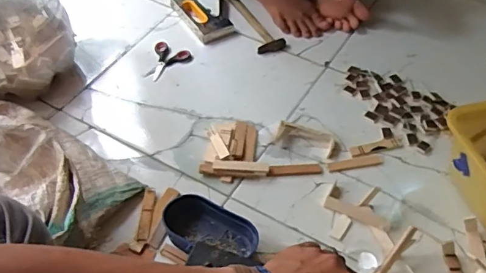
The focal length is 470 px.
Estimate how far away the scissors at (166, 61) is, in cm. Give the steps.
Edge pixels: (167, 43), (153, 81)
Actual size parallel to the image plane: about 8.7 cm
Size in the image = sqrt((167 - 153)^2 + (81 - 43)^2) = 40 px
Distance from the camera = focal length * actual size / size in the image = 470 * 8.7 / 40 = 102.2 cm
